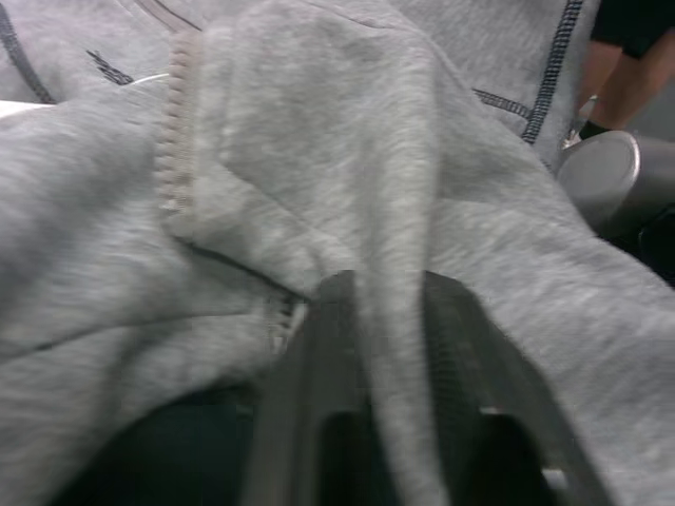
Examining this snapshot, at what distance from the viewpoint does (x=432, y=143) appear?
11.2 centimetres

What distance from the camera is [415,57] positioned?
0.401 ft

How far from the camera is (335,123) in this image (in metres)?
0.118

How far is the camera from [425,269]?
0.331 ft

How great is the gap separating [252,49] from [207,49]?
0.012 meters

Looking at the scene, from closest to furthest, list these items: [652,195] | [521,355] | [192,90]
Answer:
[521,355]
[192,90]
[652,195]

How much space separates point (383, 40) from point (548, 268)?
0.082 m

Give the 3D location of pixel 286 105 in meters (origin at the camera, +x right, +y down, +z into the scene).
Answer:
(-0.014, -0.041, 0.114)

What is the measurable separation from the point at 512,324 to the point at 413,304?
0.079ft

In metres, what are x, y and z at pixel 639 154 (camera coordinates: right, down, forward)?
(0.246, -0.081, 0.335)

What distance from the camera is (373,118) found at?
0.117m

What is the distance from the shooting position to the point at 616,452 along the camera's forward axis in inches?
3.13

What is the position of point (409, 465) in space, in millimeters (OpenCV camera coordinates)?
(14, 40, 79)

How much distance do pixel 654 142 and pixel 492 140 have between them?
12.07 inches

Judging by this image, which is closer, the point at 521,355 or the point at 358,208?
the point at 521,355

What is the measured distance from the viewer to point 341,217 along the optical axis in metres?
0.112

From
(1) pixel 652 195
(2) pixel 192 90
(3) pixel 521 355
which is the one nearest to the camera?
(3) pixel 521 355

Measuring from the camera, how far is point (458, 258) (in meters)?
0.111

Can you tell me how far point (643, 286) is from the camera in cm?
9.9

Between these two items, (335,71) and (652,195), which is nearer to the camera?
(335,71)

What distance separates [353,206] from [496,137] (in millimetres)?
64
